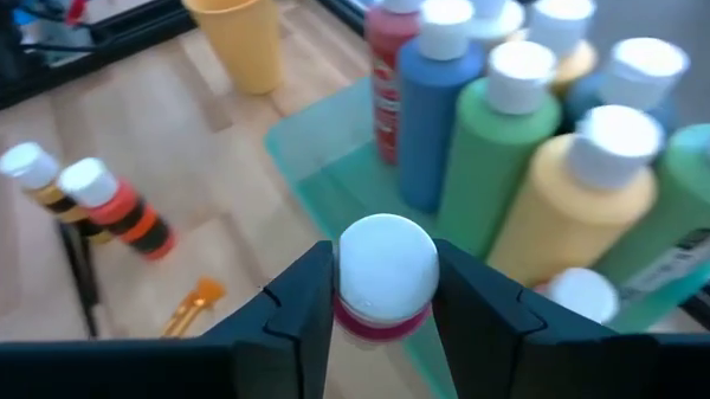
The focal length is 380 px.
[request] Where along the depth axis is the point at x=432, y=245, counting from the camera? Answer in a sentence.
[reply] Its depth is about 9.7 cm.
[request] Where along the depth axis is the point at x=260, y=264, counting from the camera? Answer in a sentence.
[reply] Its depth is about 30.3 cm.
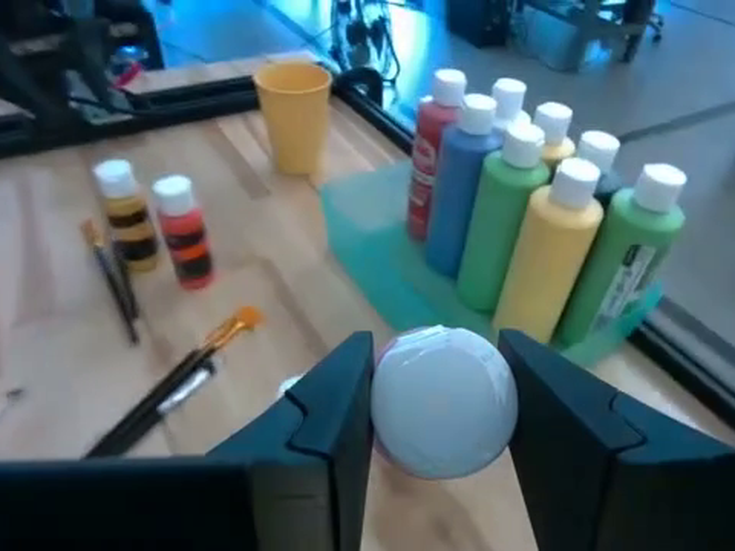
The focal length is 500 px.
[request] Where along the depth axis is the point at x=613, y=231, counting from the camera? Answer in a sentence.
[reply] Its depth is about 33.1 cm.
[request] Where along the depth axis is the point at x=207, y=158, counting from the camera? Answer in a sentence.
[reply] Its depth is about 59.6 cm.
